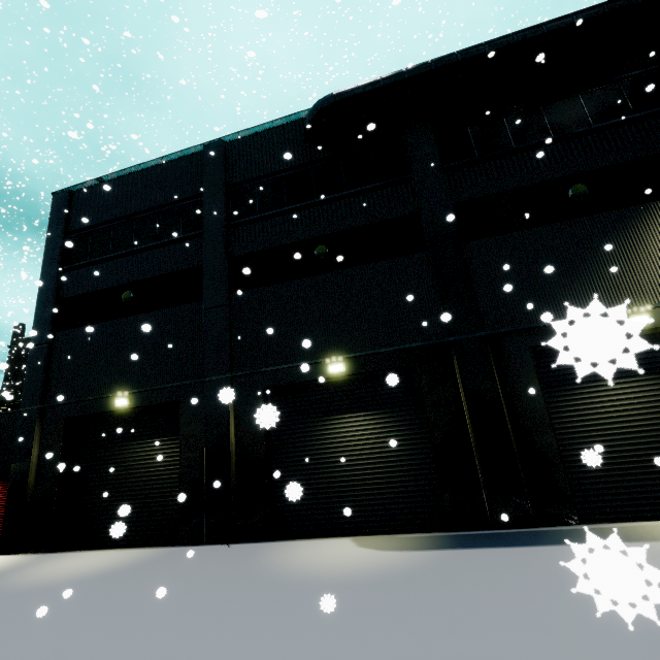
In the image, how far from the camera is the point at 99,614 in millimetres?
6215

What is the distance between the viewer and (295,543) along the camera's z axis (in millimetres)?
8844

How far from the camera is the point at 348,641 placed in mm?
4531

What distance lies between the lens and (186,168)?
14148 mm

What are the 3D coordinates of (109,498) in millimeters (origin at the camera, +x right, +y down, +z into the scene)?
(-7631, 5844, 11438)

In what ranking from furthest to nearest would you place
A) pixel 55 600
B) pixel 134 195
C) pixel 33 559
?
1. pixel 134 195
2. pixel 33 559
3. pixel 55 600

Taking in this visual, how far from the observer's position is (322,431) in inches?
404

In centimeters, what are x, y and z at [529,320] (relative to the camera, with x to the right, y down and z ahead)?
(563, -28, 931)

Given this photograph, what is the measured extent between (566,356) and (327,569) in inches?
312

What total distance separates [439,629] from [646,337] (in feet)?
29.7

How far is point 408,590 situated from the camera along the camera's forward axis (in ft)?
18.7

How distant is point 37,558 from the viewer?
10.4 m

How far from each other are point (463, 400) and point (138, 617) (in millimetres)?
8391

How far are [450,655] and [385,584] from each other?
2.14m

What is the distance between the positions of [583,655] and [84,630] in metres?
7.53

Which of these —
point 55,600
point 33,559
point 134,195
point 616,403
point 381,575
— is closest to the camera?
point 381,575

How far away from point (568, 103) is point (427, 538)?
13.9 meters

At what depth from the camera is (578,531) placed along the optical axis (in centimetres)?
739

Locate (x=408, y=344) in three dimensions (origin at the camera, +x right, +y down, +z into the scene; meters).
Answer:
(2.32, 0.44, 9.70)

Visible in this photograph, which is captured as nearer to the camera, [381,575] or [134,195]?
[381,575]

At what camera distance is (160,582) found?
24.2ft

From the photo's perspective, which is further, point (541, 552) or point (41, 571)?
point (41, 571)
